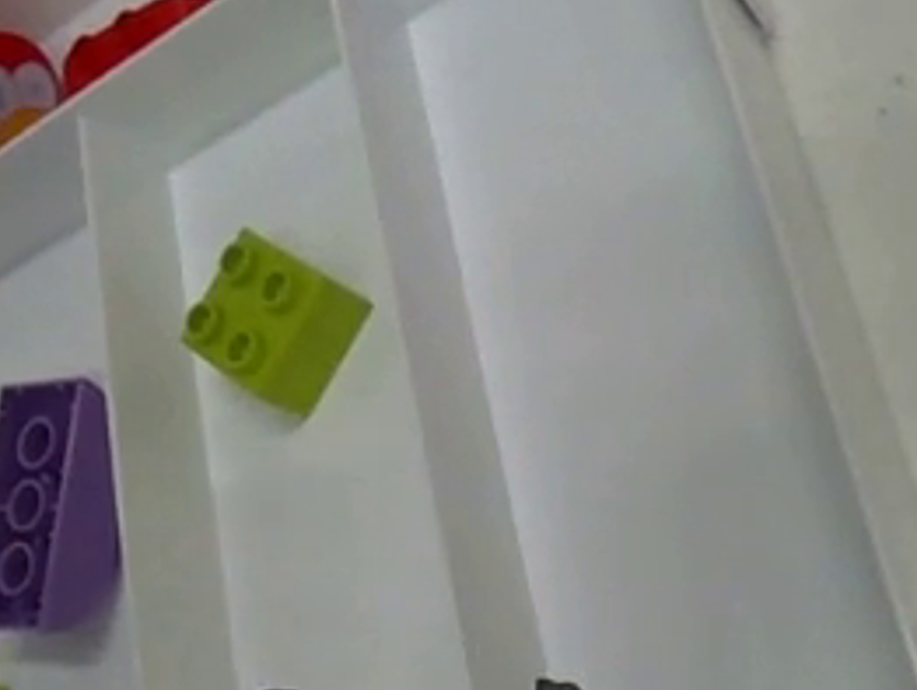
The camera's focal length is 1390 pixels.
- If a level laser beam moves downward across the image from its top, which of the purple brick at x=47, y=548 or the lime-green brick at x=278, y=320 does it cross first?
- the lime-green brick
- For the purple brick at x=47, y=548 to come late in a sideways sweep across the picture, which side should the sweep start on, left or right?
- right
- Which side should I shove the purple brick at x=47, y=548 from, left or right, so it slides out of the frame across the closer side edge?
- right
